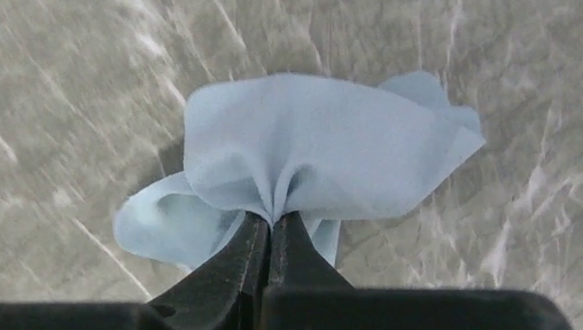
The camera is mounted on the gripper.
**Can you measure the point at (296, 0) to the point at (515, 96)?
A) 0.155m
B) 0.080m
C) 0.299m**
B) 0.080m

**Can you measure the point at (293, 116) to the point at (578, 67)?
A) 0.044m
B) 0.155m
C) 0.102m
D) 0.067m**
C) 0.102m

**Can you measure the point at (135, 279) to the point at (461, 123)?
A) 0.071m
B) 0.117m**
B) 0.117m

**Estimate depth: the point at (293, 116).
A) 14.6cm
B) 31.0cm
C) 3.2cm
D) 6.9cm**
A) 14.6cm

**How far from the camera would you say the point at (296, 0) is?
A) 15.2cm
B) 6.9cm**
A) 15.2cm

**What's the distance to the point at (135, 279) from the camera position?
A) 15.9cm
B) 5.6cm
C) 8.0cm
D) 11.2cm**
A) 15.9cm

